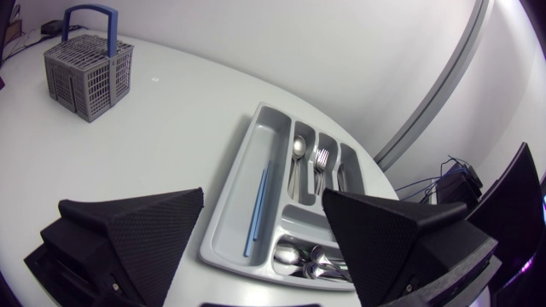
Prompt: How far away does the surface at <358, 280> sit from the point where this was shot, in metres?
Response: 0.060 metres.

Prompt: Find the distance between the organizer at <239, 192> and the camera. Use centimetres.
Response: 31.7 centimetres.

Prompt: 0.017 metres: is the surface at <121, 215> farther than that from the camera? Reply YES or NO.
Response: YES.

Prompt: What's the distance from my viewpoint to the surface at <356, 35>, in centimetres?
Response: 56.9 centimetres.

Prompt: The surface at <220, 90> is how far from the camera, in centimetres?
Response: 52.8 centimetres.

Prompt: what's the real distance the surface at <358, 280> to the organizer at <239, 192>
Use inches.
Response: 10.7 inches.

